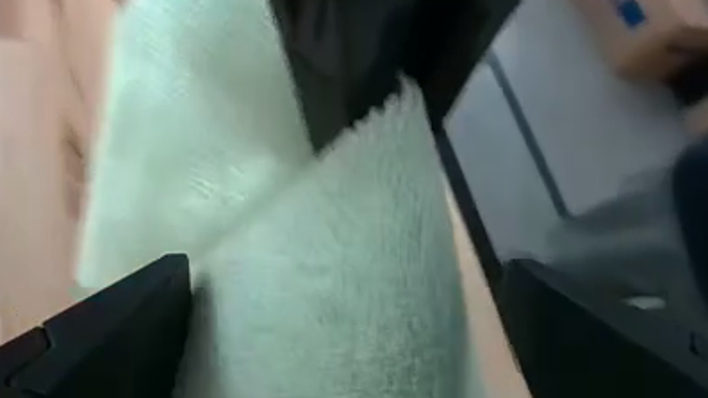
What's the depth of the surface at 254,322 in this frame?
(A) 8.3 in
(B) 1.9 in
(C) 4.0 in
C
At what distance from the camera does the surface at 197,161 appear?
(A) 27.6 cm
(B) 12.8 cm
B
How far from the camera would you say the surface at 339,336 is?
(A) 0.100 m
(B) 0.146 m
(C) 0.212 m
A
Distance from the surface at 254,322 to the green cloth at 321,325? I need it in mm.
12 mm
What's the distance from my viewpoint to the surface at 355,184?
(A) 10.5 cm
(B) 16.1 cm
A
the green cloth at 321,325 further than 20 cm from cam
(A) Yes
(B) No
B
